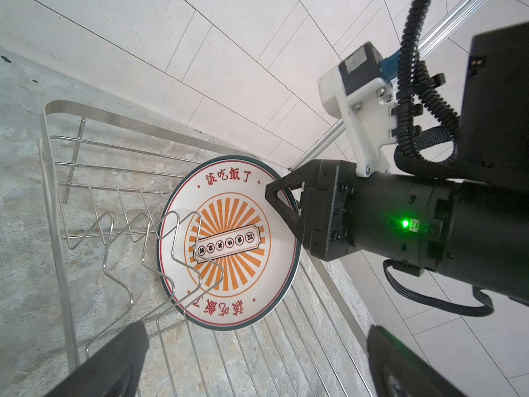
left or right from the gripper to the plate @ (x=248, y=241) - Left
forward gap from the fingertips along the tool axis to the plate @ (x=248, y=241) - 0.162 m
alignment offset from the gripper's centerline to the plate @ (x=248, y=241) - Left 0.012 m / down 0.080 m
